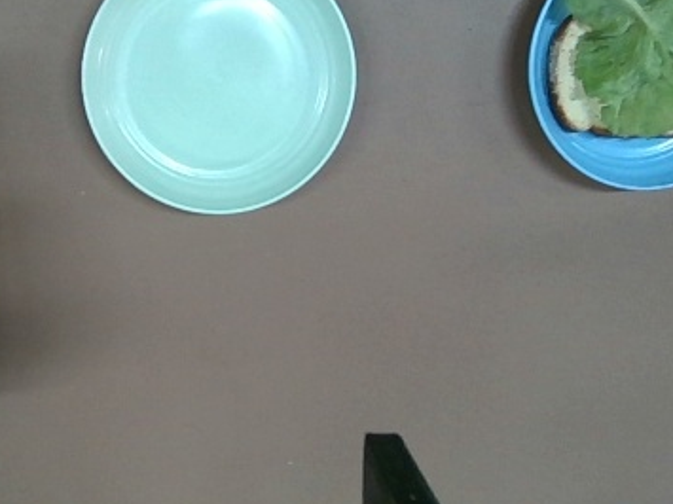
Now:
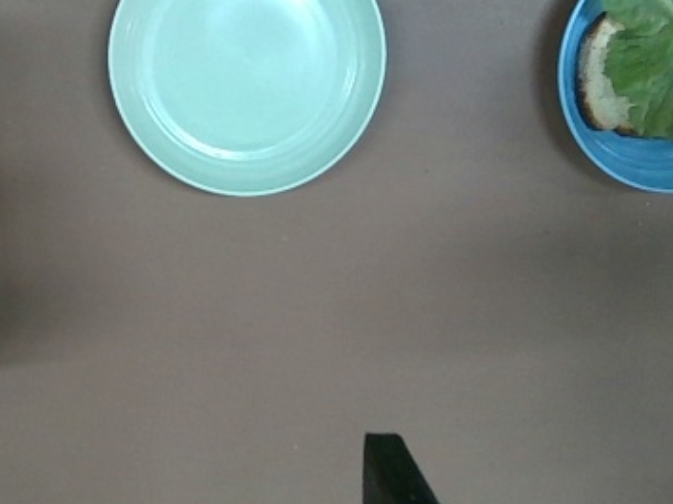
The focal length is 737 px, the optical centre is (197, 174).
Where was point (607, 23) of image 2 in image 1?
[574, 26]
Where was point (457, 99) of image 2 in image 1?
[431, 107]
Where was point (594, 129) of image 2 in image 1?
[568, 131]
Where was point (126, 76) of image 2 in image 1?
[100, 101]
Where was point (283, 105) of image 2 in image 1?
[258, 122]
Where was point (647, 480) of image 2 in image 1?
[647, 480]
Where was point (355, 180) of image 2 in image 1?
[334, 193]
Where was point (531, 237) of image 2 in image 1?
[514, 241]
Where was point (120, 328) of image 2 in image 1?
[108, 351]
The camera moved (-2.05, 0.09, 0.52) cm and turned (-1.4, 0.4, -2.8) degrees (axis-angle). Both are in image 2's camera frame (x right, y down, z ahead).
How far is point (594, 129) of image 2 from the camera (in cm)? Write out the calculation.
Same point in image 1: (568, 131)
Lens distortion: small
Corrected for the turn = (568, 131) rotated by (1.4, -0.4, 2.8) degrees = (564, 131)
Shift in x = 564 - 594 = -30 px
Pixels from centre = 564 - 197 = 367 px
Depth = (focal length * move right - pixels from centre * move ahead) / shift = (737 * (-2.05) - 367 * 0.52) / (-30) = (-1510.85 - 190.84) / (-30) = -1701.69 / (-30) = 56.7 cm
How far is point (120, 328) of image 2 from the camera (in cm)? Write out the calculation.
Same point in image 1: (108, 351)
Lens distortion: small
Corrected for the turn = (108, 351) rotated by (1.4, -0.4, 2.8) degrees = (95, 328)
Shift in x = 95 - 120 = -25 px
Pixels from centre = 95 - 197 = -102 px
Depth = (focal length * move right - pixels from centre * move ahead) / shift = (737 * (-2.05) - (-102) * 0.52) / (-25) = (-1510.85 - (-53.04)) / (-25) = -1457.81 / (-25) = 58.3 cm
